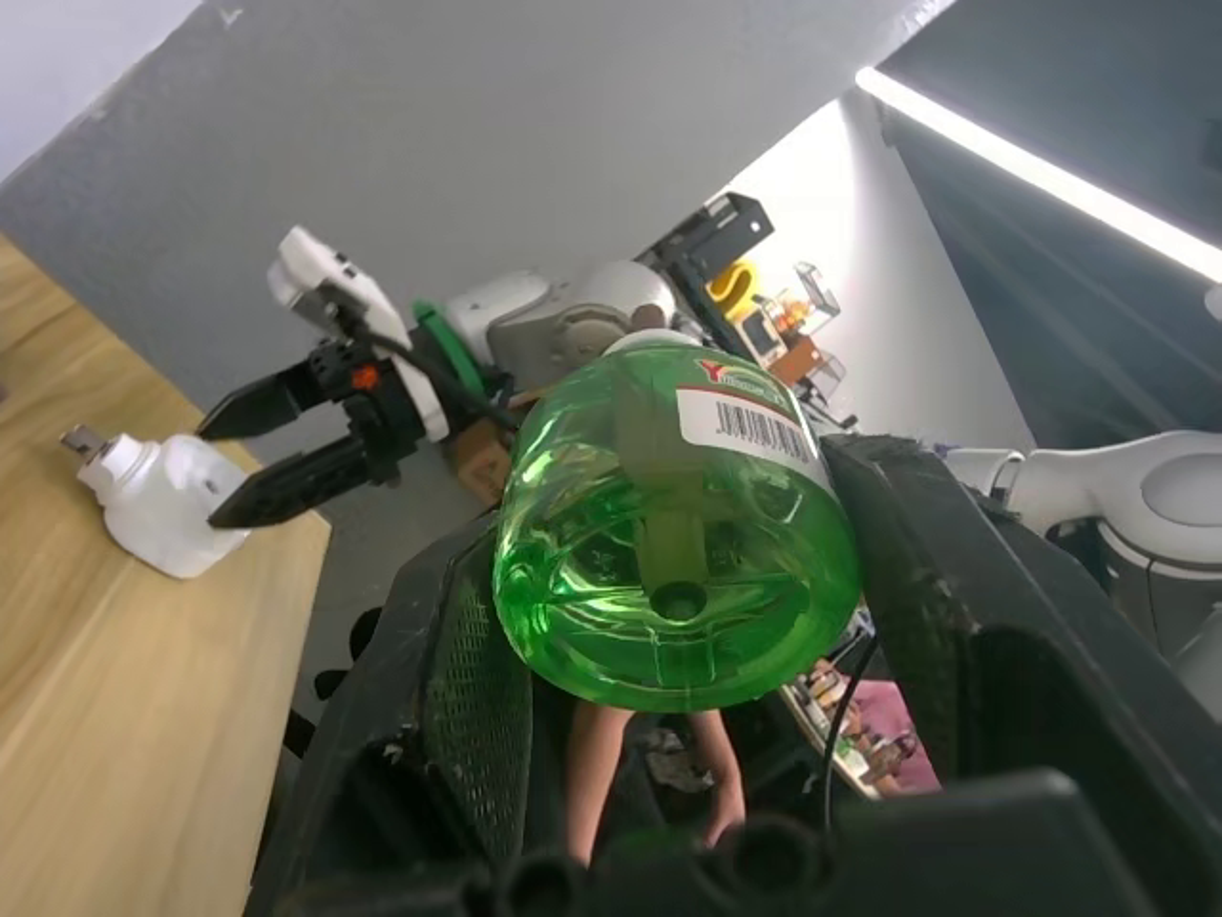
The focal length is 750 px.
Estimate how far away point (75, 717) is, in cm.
27.2
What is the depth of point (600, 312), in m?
0.374
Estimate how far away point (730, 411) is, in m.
0.090
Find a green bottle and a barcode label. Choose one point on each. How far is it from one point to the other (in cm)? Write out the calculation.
Green bottle: pixel (676, 574), depth ~ 9.0 cm
Barcode label: pixel (715, 419), depth ~ 8.8 cm
Difference in the image plane ~ 1.9 cm
Depth difference = 9.0 - 8.8 = 0.2 cm
Straight-line distance = sqrt(difference in the image plane**2 + depth difference**2) = sqrt(1.9**2 + 0.2**2) = 1.9 cm
